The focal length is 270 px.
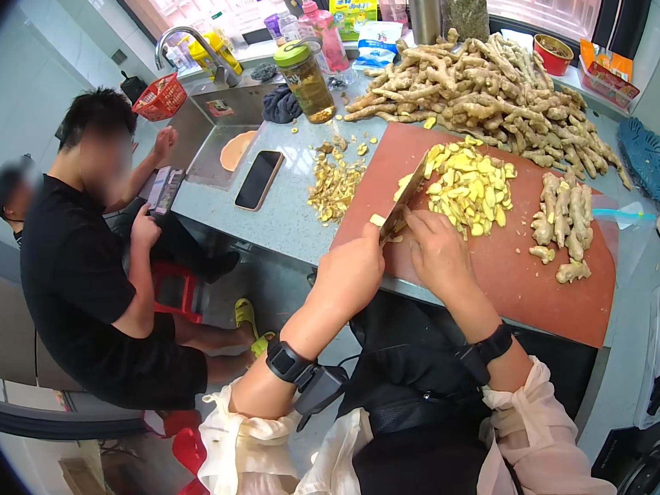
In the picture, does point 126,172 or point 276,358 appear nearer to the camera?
point 276,358

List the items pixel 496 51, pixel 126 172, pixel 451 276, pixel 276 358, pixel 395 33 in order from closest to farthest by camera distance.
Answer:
pixel 276 358 < pixel 451 276 < pixel 496 51 < pixel 395 33 < pixel 126 172

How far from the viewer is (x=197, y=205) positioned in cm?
63.1

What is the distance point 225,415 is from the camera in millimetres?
241

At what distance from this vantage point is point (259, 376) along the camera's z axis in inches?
10.57

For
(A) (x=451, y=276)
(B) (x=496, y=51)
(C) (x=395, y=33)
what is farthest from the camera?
(C) (x=395, y=33)

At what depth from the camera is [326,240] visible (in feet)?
1.567

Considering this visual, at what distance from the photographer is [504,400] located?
0.254 m

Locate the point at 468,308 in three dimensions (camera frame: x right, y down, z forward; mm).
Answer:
(181, 83, 310)

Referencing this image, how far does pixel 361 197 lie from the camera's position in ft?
1.544

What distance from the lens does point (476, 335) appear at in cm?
30.3

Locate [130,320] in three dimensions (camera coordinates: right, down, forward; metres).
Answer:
(-0.453, 0.169, 0.457)

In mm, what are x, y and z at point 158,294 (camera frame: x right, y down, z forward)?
(-1172, 329, 1517)

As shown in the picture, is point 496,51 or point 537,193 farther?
point 496,51

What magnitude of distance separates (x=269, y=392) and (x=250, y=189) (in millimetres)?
432

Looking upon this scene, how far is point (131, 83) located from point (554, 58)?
73.90 inches

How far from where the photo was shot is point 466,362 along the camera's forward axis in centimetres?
28.5

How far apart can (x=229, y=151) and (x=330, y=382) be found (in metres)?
0.886

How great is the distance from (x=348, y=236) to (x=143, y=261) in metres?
0.515

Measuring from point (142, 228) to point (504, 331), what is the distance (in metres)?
0.817

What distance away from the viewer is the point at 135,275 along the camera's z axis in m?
0.508

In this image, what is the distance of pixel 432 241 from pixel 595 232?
0.337 meters
